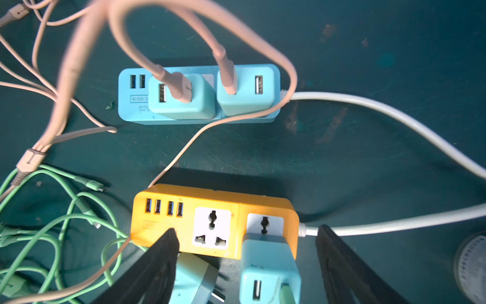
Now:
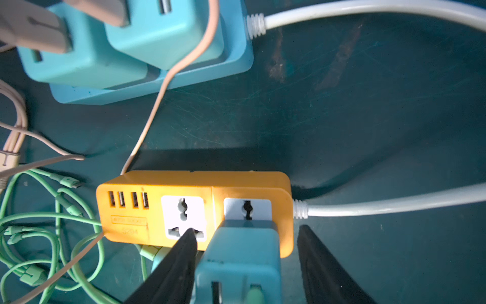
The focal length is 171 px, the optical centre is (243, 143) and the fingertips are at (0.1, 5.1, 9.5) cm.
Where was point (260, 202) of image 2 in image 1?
[275, 219]
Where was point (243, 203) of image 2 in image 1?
[262, 218]
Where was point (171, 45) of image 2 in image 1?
[249, 108]
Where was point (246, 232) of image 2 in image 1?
[268, 244]
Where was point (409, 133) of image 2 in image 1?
[373, 182]
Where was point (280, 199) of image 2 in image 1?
[290, 217]
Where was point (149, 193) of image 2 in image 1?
[185, 204]
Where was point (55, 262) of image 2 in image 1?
[54, 269]
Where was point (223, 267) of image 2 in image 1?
[263, 270]
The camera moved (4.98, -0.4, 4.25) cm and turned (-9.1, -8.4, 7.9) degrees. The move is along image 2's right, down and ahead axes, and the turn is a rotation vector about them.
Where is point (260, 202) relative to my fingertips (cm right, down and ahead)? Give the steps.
In image 1: (275, 219)
Lens distortion: small
Without the rotation = (275, 219) rotated by (9.1, 8.4, -7.9) degrees = (308, 184)
Parallax in x = 308 - 260 = 48 px
Pixels from centre = 308 - 243 = 65 px
Depth = (focal length * move right - pixels from centre * move ahead) / parallax = (171 * 4.98 - 65 * 4.25) / 48 = (851.58 - 276.25) / 48 = 575.33 / 48 = 12.0 cm
Right of the camera ≈ 1.2 cm
Down from the camera ≈ 3.9 cm
From the fingertips = (right, down, depth) - fingertips = (1.2, 3.9, 12.0) - (0.1, 5.1, 9.5) = (1.1, -1.2, 2.5) cm
If I closed now, would that point be between the fingertips? no
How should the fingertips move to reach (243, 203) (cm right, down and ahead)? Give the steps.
In image 1: (262, 218)
Lens distortion: small
Without the rotation = (262, 218) rotated by (9.1, 8.4, -7.9) degrees = (294, 184)
Parallax in x = 294 - 243 = 51 px
Pixels from centre = 294 - 243 = 51 px
Depth = (focal length * move right - pixels from centre * move ahead) / parallax = (171 * 4.98 - 51 * 4.25) / 51 = (851.58 - 216.75) / 51 = 634.83 / 51 = 12.4 cm
Right of the camera ≈ 0.0 cm
Down from the camera ≈ 4.1 cm
From the fingertips = (right, down, depth) - fingertips = (0.0, 4.1, 12.4) - (0.1, 5.1, 9.5) = (-0.1, -1.0, 2.9) cm
If I closed now, would that point be between the fingertips? no
